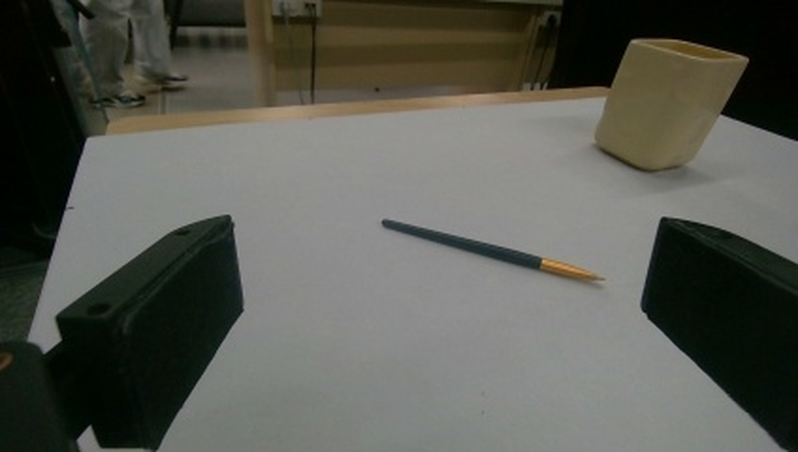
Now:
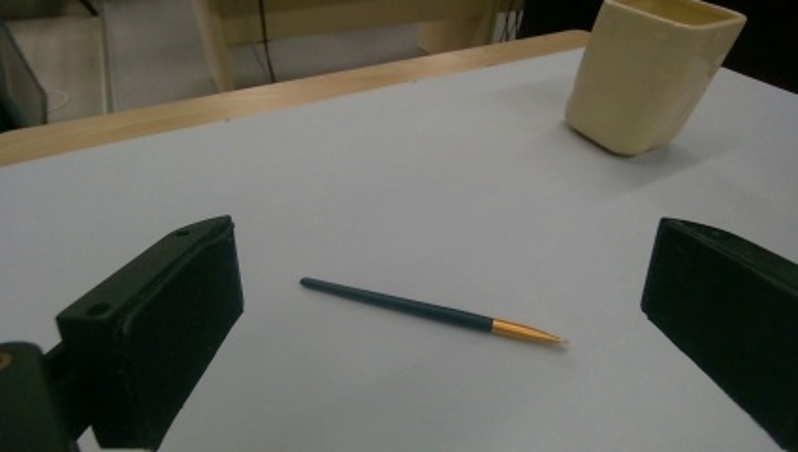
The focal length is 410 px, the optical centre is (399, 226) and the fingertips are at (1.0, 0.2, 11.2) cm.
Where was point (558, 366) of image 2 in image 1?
[596, 296]
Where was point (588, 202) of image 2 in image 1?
[616, 199]
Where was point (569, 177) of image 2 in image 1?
[599, 181]
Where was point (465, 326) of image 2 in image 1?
[517, 264]
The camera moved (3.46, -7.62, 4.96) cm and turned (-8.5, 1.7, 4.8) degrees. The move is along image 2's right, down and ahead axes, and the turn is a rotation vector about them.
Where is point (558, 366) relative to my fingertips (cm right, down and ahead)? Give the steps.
In image 1: (596, 296)
Lens distortion: small
Without the rotation = (596, 296) rotated by (8.5, -1.7, -4.8) degrees = (582, 218)
Parallax in y = 218 - 366 = -148 px
Pixels from centre = 218 - 226 = -8 px
Depth = (focal length * move down - pixels from centre * move ahead) / parallax = (410 * (-7.62) - (-8) * 4.96) / (-148) = (-3124.2 - (-39.68)) / (-148) = -3084.52 / (-148) = 20.8 cm
Right of the camera = (x - centre x) * depth / focal length = (558 - 399) * 20.8 / 410 = 8.1 cm
Down from the camera = (y - centre y) * depth / focal length = (366 - 226) * 20.8 / 410 = 7.1 cm
From the fingertips = (right, down, depth) - fingertips = (8.1, 7.1, 20.8) - (1.0, 0.2, 11.2) = (7.1, 6.9, 9.6) cm
Between the fingers? no
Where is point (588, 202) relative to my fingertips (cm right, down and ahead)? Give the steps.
In image 1: (616, 199)
Lens distortion: small
Without the rotation = (616, 199) rotated by (8.5, -1.7, -4.8) degrees = (600, 120)
Parallax in y = 120 - 202 = -82 px
Pixels from centre = 120 - 226 = -106 px
Depth = (focal length * move down - pixels from centre * move ahead) / parallax = (410 * (-7.62) - (-106) * 4.96) / (-82) = (-3124.2 - (-525.76)) / (-82) = -2598.44 / (-82) = 31.7 cm
Right of the camera = (x - centre x) * depth / focal length = (588 - 399) * 31.7 / 410 = 14.6 cm
Down from the camera = (y - centre y) * depth / focal length = (202 - 226) * 31.7 / 410 = -1.9 cm
From the fingertips = (right, down, depth) - fingertips = (14.6, -1.9, 31.7) - (1.0, 0.2, 11.2) = (13.6, -2.1, 20.5) cm
Between the fingers? no
